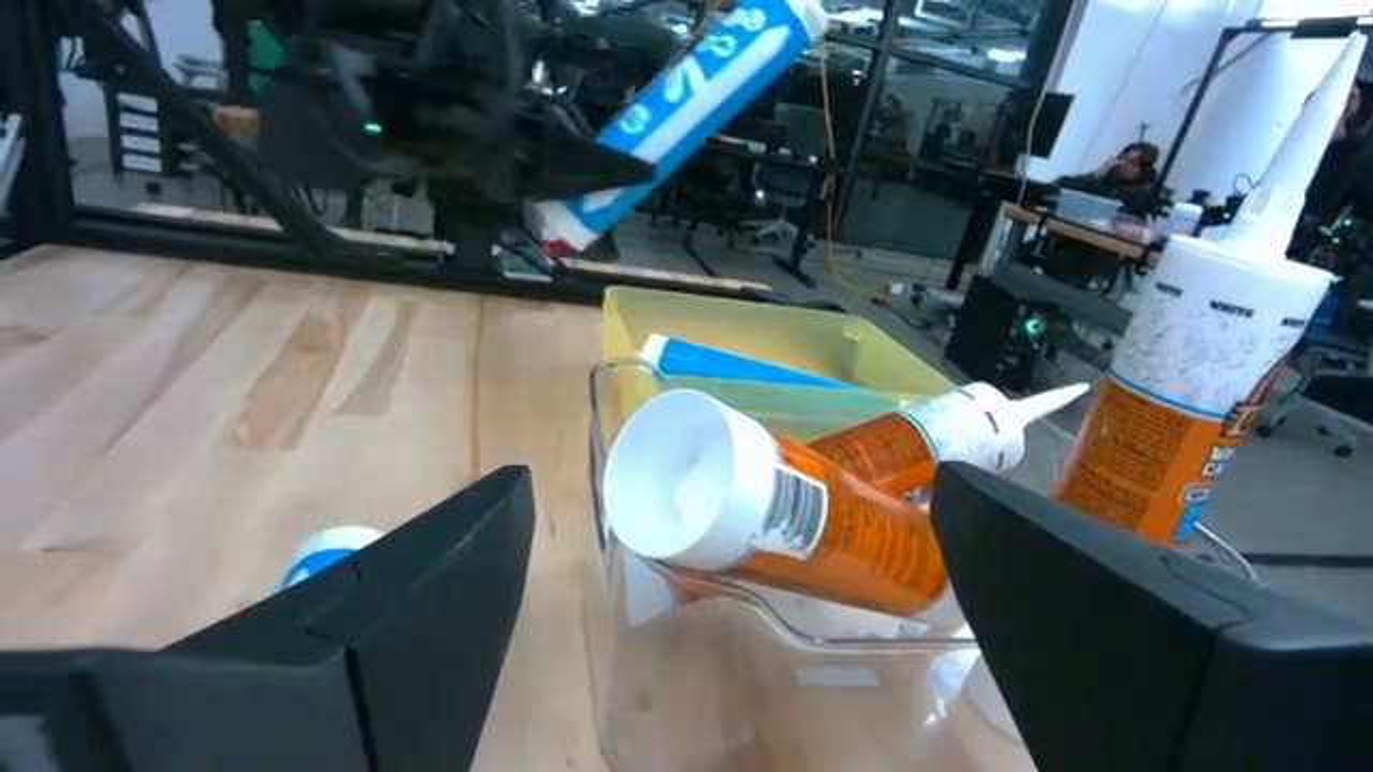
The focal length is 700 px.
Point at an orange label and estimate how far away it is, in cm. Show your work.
Location: (874, 565)
Edges: (830, 599), (871, 486)
Apparent span = √((871 - 830)² + (599 - 486)²) = 120 px
True span ≈ 4.0 cm
Distance from the camera = focal length × true span / apparent span = 700 × 4.0 / 120 = 23.3 cm
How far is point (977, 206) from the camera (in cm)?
464.1
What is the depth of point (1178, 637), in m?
0.061
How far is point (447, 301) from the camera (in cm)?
68.1
